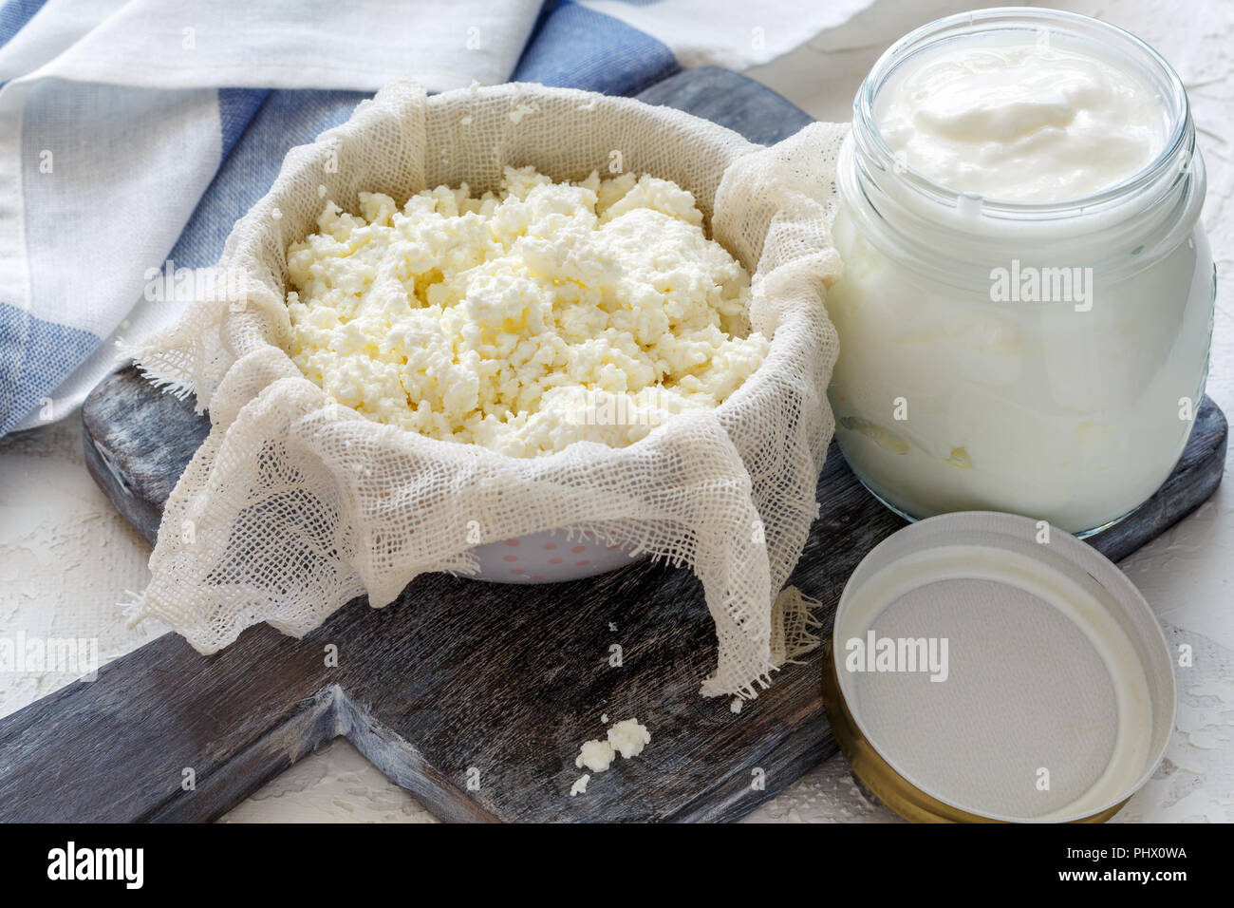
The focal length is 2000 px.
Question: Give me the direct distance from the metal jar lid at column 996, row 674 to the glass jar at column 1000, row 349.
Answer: About 7.9 cm

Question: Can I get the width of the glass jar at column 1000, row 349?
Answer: About 9.0 cm

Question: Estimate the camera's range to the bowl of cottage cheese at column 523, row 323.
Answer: About 47.0 cm

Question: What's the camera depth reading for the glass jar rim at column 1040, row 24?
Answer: About 49.8 cm

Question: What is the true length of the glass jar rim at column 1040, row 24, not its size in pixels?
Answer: About 7.9 cm

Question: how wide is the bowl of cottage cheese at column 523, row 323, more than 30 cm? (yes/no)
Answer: No

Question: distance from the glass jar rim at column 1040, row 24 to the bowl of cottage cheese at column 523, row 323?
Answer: About 15.1 cm

